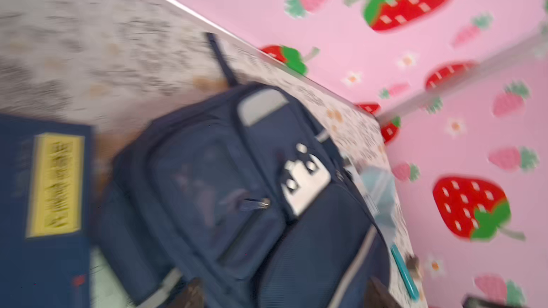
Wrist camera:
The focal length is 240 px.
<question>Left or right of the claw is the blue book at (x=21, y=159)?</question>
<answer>Left.</answer>
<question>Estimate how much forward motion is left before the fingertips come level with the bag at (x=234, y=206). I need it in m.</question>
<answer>Approx. 0.179 m.</answer>
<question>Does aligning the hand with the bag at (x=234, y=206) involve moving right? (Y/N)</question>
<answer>N.</answer>
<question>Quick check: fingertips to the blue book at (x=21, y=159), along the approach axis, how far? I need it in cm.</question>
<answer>Approx. 13.2 cm.</answer>
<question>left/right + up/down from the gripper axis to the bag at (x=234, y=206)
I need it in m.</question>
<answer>0.060 m left and 0.101 m down.</answer>
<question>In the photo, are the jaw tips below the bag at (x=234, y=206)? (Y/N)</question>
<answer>Y.</answer>
